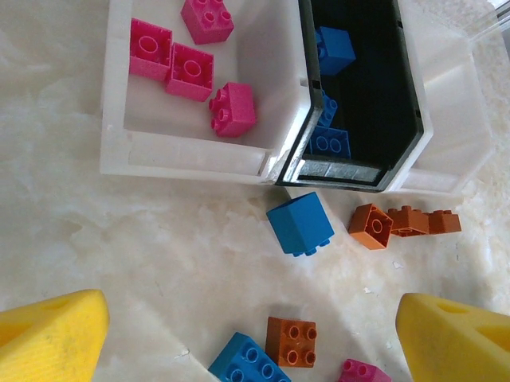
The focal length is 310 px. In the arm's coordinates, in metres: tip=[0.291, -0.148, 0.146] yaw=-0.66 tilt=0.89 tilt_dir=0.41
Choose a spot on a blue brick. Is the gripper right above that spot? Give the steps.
Blue brick: at (300, 225)
Where the gripper would land: (148, 296)
Gap right in the image: about 0.100 m
Gap up in the image: about 0.051 m
Image right, in the arm's axes = (cos(yaw), sin(yaw)) = (cos(-0.66), sin(-0.66)) = (0.790, -0.613)
Image up, in the arm's axes = (-sin(yaw), cos(yaw)) = (0.613, 0.790)
Move = gap right * image right + gap up * image up = 0.100 * (0.790, -0.613) + 0.051 * (0.613, 0.790) = (0.110, -0.021) m
Goal = tip + move = (0.291, -0.148) + (0.110, -0.021) = (0.401, -0.169) m
Distance to move = sqrt(0.110^2 + (-0.021)^2) = 0.112 m
Lined up (within 0.02 m)? 0.112 >= 0.02, so no
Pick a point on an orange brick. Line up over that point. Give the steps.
Orange brick: at (291, 341)
Where the gripper would land: (148, 296)
Gap right in the image: about 0.098 m
Gap up in the image: about -0.032 m
Image right, in the arm's axes = (cos(yaw), sin(yaw)) = (cos(-0.66), sin(-0.66)) = (0.790, -0.613)
Image up, in the arm's axes = (-sin(yaw), cos(yaw)) = (0.613, 0.790)
Move = gap right * image right + gap up * image up = 0.098 * (0.790, -0.613) + (-0.032) * (0.613, 0.790) = (0.058, -0.085) m
Goal = tip + move = (0.291, -0.148) + (0.058, -0.085) = (0.349, -0.233) m
Distance to move = sqrt(0.058^2 + (-0.085)^2) = 0.103 m
Lined up already (within 0.02 m)? 0.103 >= 0.02, so no
